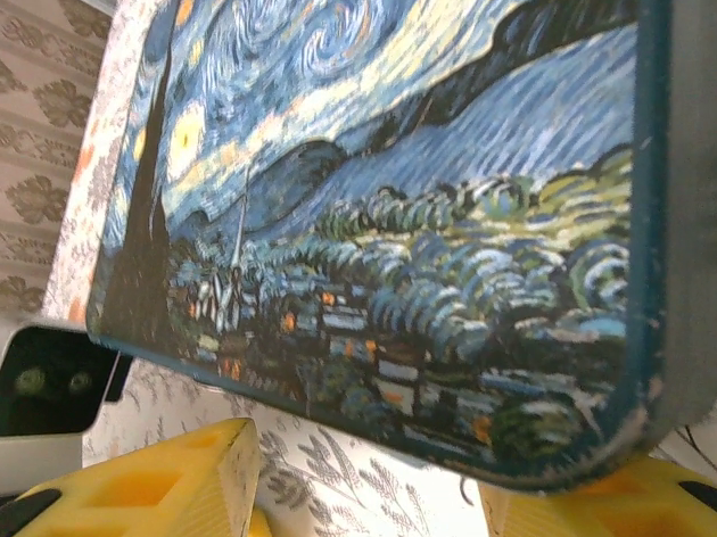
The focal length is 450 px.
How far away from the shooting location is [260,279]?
8.5cm

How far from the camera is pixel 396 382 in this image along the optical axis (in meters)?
0.060

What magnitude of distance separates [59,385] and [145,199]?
0.088 metres

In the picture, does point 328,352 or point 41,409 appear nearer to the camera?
point 328,352

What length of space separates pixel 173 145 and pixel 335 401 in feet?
0.318

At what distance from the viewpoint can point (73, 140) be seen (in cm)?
63.4

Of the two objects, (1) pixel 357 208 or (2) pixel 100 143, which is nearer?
(1) pixel 357 208

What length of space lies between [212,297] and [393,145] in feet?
0.175

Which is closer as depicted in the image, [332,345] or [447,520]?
[332,345]

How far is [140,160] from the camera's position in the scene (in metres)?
0.146

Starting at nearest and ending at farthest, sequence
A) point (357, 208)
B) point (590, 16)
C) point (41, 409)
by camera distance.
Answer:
point (590, 16), point (357, 208), point (41, 409)

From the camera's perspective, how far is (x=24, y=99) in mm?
593

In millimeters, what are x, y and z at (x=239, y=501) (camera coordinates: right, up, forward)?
(-22, -43, 81)

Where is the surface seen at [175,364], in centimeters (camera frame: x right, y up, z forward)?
(-4.2, -2.2, 10.3)

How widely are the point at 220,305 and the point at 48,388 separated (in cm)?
11.9

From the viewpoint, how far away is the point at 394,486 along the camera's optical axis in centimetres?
14.2

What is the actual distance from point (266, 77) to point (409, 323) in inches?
2.70

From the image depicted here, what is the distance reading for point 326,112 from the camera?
81 millimetres

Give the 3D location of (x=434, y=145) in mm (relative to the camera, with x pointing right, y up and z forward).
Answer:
(11, 17, 63)

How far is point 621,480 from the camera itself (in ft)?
0.211

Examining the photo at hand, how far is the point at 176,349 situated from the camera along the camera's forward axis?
10.4cm

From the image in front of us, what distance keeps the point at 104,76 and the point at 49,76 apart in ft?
0.411

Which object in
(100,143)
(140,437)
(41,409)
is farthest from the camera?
(100,143)
